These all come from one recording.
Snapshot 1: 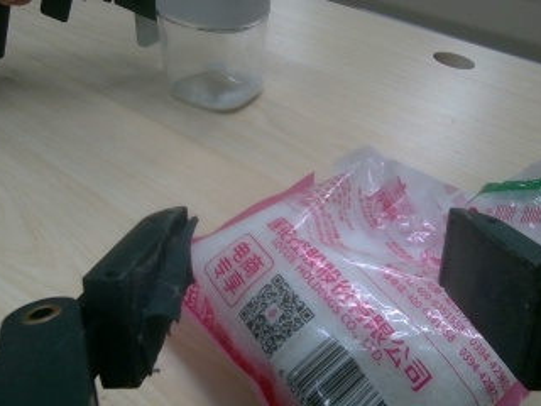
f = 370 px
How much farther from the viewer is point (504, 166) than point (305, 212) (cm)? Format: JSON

{"estimate_cm": 12.3}

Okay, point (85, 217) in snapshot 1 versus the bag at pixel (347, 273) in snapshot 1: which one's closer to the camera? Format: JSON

{"estimate": "bag at pixel (347, 273) in snapshot 1"}

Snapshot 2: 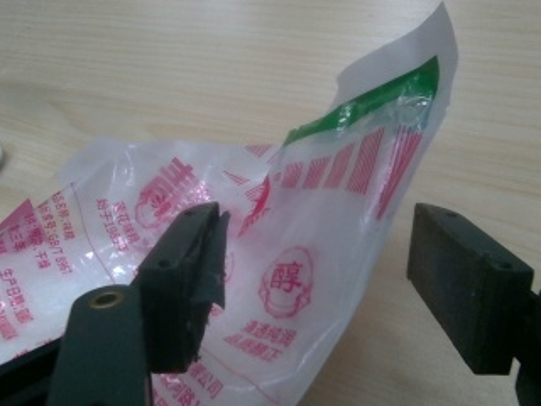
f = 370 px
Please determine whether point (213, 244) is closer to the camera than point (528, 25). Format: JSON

{"estimate": true}

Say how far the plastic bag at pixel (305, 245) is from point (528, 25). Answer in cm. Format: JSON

{"estimate_cm": 25.9}

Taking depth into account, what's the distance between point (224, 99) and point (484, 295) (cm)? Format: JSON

{"estimate_cm": 20.4}

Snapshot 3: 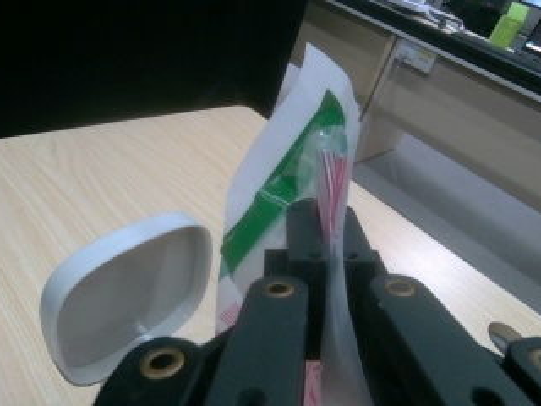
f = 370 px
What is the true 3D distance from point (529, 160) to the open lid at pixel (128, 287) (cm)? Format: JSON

{"estimate_cm": 173.5}

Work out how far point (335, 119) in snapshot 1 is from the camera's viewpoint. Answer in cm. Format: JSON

{"estimate_cm": 31.8}

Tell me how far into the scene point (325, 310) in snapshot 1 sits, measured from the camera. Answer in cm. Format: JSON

{"estimate_cm": 12.5}

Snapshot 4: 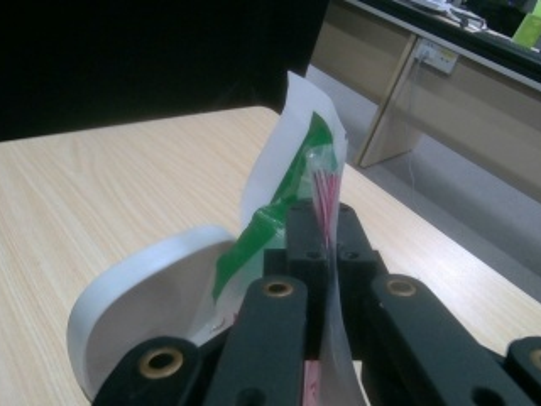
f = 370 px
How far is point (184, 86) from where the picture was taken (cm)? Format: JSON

{"estimate_cm": 114.3}

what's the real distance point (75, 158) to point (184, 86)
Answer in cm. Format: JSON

{"estimate_cm": 76.8}

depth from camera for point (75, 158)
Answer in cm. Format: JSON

{"estimate_cm": 43.9}

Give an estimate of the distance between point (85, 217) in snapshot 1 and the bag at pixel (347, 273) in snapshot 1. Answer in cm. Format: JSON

{"estimate_cm": 16.1}

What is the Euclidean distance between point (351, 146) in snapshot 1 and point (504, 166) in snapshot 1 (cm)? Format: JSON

{"estimate_cm": 12.4}

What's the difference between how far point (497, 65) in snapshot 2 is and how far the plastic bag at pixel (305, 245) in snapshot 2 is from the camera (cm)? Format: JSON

{"estimate_cm": 11.7}

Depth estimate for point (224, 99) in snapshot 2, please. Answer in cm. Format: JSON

{"estimate_cm": 24.0}

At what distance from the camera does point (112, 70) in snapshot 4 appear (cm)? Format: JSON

{"estimate_cm": 94.1}

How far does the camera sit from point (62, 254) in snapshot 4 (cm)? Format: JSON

{"estimate_cm": 33.4}

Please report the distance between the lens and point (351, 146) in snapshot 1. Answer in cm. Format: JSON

{"estimate_cm": 28.9}

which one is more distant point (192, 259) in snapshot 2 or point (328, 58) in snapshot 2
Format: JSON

{"estimate": "point (328, 58) in snapshot 2"}

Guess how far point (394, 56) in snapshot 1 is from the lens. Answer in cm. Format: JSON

{"estimate_cm": 43.7}

